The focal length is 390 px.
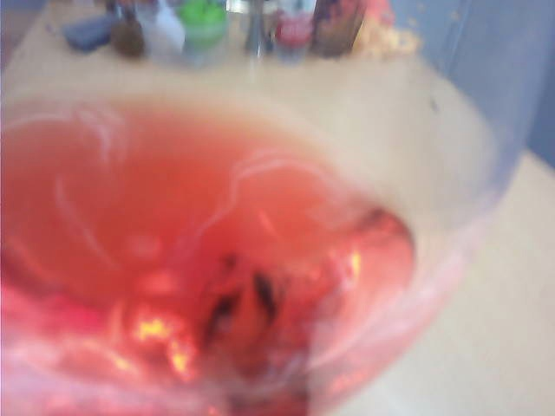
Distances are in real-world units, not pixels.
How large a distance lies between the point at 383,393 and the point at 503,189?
371 mm

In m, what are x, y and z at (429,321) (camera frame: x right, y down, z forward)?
(0.135, 0.105, 0.363)

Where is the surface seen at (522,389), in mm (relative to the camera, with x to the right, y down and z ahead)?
(194, 148, 318)

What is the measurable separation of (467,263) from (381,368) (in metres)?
0.173

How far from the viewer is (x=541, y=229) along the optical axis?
0.485m

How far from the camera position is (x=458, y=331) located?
35.7cm

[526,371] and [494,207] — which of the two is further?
[494,207]

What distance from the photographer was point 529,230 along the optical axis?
47.9 cm

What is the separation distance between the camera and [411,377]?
31.8 cm

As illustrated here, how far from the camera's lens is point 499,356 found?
341 millimetres

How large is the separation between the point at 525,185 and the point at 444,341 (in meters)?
0.329

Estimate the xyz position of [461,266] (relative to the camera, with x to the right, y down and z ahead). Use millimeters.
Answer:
(191, 64, 422)

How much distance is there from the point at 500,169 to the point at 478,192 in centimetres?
8.7

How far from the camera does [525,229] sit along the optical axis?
1.581 feet

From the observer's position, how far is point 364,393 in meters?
0.305

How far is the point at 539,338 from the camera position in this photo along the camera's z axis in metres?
0.359

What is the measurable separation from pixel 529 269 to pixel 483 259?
4.8 centimetres

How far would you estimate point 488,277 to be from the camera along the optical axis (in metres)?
0.413
